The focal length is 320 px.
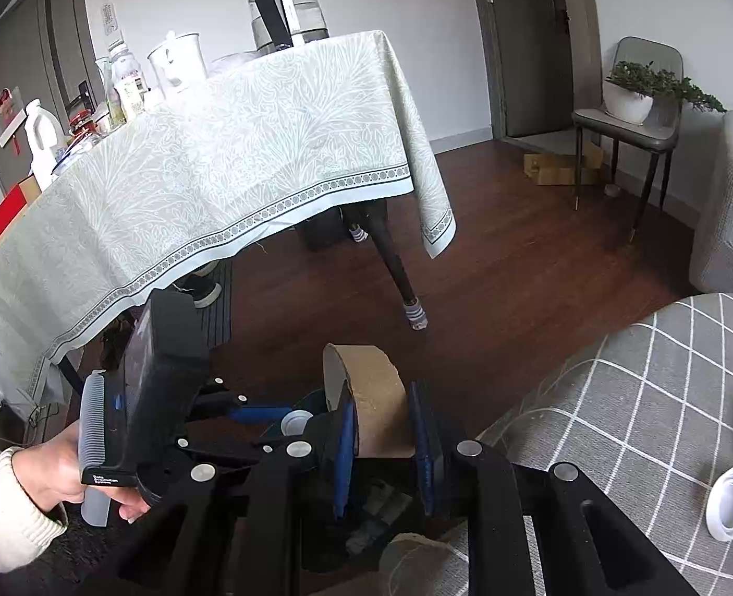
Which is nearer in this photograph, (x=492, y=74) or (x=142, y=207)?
(x=142, y=207)

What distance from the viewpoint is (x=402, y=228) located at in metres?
1.276

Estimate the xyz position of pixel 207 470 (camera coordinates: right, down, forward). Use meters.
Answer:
(-0.041, 0.043, 0.065)

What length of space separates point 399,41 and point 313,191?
1.585 metres

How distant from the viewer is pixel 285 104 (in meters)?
0.400

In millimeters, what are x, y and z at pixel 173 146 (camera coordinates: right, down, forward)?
(-285, -221, 370)

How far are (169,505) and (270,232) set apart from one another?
48.7cm

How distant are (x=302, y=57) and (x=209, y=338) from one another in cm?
96.4

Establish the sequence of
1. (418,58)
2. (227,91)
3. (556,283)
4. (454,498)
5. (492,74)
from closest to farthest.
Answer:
1. (454,498)
2. (227,91)
3. (556,283)
4. (418,58)
5. (492,74)

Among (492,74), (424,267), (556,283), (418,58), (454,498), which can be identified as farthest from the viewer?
(492,74)

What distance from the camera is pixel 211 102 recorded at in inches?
13.95

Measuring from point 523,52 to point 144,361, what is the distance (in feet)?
8.451

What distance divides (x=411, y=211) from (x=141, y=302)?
1146 mm

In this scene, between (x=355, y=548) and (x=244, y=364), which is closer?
(x=355, y=548)

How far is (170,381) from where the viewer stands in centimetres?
12.4

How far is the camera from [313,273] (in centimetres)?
117.9

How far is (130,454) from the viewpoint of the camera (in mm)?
121

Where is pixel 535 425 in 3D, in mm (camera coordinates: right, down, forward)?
(80, 61, 129)

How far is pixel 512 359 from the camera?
724mm

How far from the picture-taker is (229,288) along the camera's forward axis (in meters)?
1.255

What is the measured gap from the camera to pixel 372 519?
51.3 cm

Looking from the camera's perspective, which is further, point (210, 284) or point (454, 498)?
point (210, 284)

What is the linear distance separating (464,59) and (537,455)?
222.6 cm
